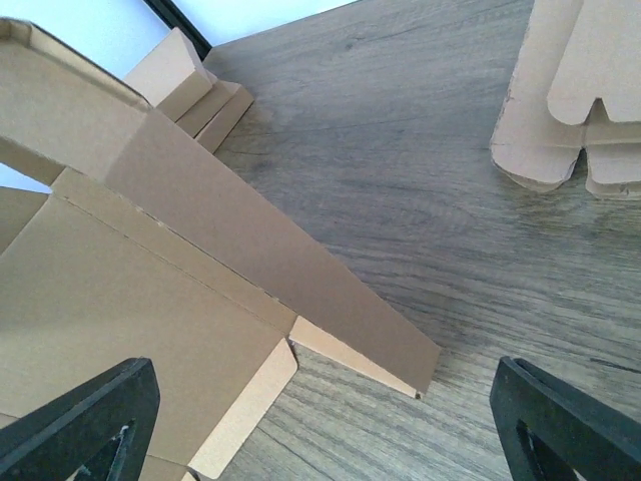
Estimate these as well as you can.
- the depth at the spot at <474, 403> (centimetres)?
- approximately 22.9 centimetres
- From the camera, how far is the spot at <68, 68> (centimetres)?
- approximately 10.8 centimetres
- What's the z-distance of the spot at <356, 94> from the camera (centimetres)?
- approximately 43.7 centimetres
- How far away does the spot at <300, 168> sit from the point where this was shot (centimetres)?
- approximately 42.6 centimetres
- Which is more close to camera, the spot at <444, 206> or the spot at <391, 348>?
- the spot at <391, 348>
- how far away is the spot at <368, 143> from the camera in this shot
Use centimetres.
- approximately 38.8 centimetres
- Give an estimate of the distance between the spot at <356, 94> and the spot at <391, 348>. Use centimetres.
- approximately 32.1 centimetres
